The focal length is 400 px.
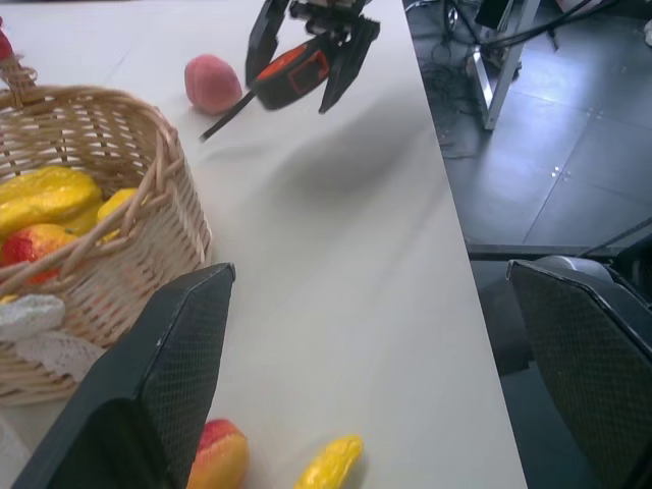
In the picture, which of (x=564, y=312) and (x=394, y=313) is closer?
(x=564, y=312)

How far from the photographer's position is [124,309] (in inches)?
8.13

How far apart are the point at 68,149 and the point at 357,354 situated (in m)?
0.269

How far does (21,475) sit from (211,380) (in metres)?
0.036

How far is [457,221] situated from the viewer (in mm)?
321

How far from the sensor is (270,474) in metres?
0.207

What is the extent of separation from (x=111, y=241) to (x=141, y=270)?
0.104ft

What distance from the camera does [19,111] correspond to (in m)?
0.287

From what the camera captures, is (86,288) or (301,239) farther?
(301,239)

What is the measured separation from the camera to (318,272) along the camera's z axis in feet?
0.957

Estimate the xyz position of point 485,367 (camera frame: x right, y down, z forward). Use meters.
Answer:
(0.097, 0.075, 0.244)

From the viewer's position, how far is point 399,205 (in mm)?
333

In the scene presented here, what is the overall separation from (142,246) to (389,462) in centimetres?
17.0

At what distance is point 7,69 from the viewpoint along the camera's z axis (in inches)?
10.98

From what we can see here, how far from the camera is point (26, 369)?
204mm

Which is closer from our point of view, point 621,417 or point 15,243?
point 621,417

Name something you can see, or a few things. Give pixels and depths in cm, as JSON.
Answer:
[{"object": "round pink-red peach", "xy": [212, 84], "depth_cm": 39.9}]

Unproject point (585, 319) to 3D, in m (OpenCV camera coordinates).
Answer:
(0.047, 0.014, 0.072)
